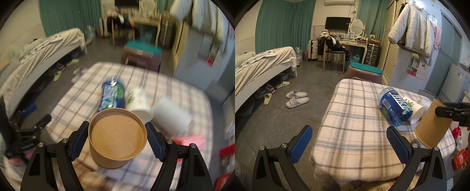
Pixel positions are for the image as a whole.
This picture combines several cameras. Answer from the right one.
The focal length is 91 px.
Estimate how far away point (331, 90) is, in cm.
127.2
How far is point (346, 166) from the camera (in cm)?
13.9
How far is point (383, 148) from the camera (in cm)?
17.6
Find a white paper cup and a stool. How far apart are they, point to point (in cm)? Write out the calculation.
White paper cup: at (414, 110), depth ≈ 21.7 cm
Stool: at (364, 73), depth ≈ 72.0 cm
Offset across the image ≈ 26.1 cm
Depth offset = 72.0 - 21.7 = 50.3 cm
Straight-line distance = √(offset across the image² + depth offset²) = √(26.1² + 50.3²) = 56.7 cm
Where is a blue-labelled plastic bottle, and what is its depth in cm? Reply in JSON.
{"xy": [395, 106], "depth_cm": 21.9}
